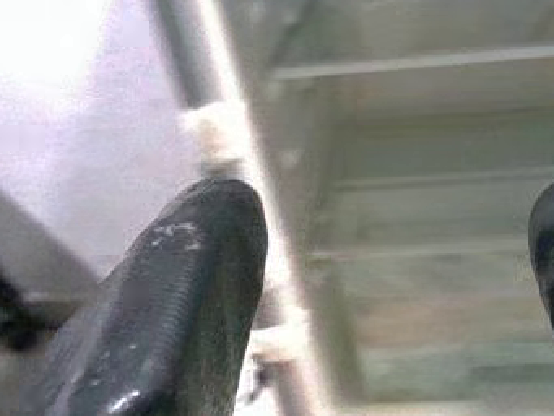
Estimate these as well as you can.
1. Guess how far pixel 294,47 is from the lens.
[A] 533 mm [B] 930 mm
[A]
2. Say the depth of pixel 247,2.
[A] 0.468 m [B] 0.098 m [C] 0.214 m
[A]
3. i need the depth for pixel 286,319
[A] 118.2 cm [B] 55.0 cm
[B]
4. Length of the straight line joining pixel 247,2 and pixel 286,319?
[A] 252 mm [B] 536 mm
[A]
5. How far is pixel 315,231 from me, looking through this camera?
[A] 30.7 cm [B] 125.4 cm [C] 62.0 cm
[C]
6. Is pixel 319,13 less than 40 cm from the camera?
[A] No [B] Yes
[A]
